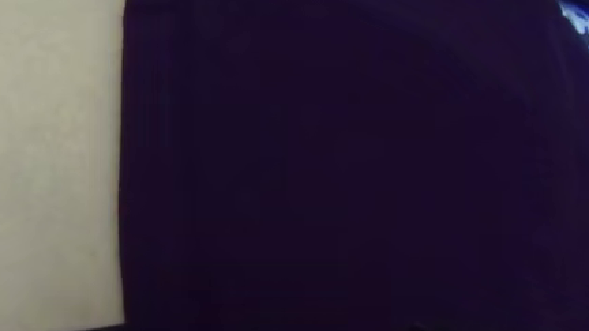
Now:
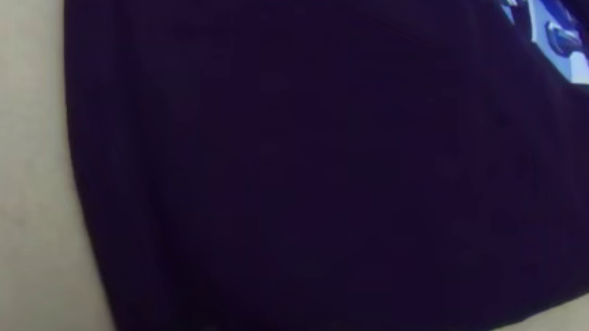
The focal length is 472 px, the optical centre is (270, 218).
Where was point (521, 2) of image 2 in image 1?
out of view
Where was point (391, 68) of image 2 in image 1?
[484, 128]
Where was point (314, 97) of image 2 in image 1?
[403, 167]
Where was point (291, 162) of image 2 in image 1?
[379, 243]
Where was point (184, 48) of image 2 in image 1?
[261, 115]
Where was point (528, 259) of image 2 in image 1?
out of view
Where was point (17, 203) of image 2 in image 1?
[78, 292]
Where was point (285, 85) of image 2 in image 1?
[372, 154]
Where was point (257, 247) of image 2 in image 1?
out of view
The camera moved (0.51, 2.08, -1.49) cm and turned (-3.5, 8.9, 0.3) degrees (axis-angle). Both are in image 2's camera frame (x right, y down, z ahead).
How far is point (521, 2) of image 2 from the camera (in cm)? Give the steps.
Same point in image 1: out of view, so can't triangulate
Depth by eye ≈ 29.0 cm
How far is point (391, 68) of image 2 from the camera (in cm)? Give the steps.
Same point in image 1: (484, 128)
Lens distortion: too large to triangulate
Depth by eye ≈ 21.9 cm
